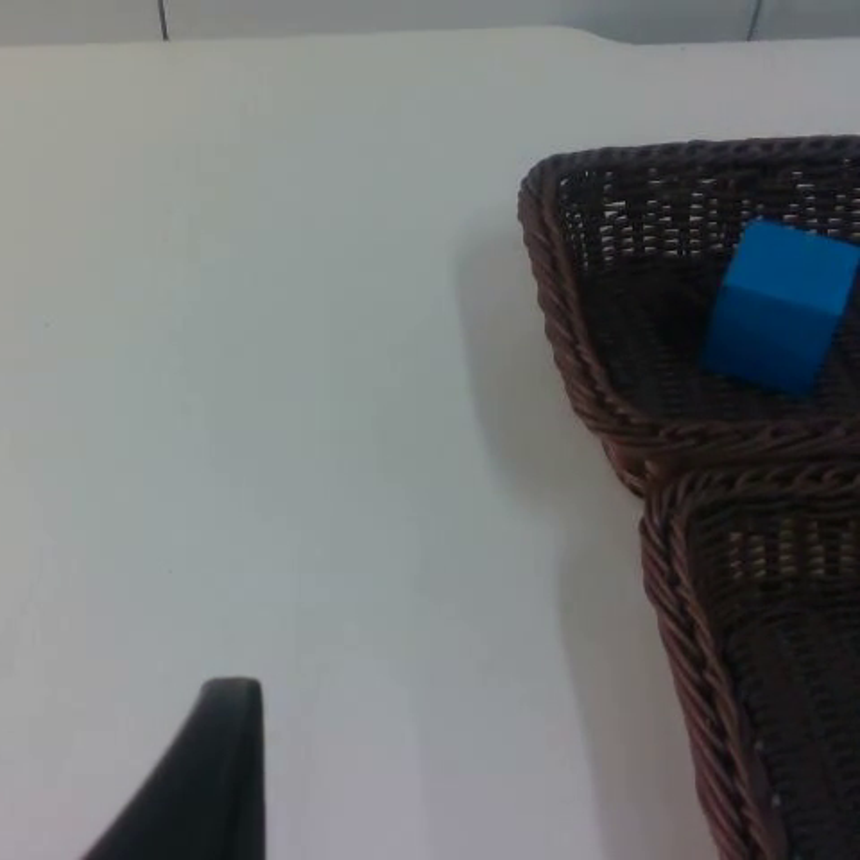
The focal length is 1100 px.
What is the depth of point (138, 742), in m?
0.42
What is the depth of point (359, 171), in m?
0.65
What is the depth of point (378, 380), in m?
0.54
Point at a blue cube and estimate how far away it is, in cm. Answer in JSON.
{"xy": [782, 305], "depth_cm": 46.5}
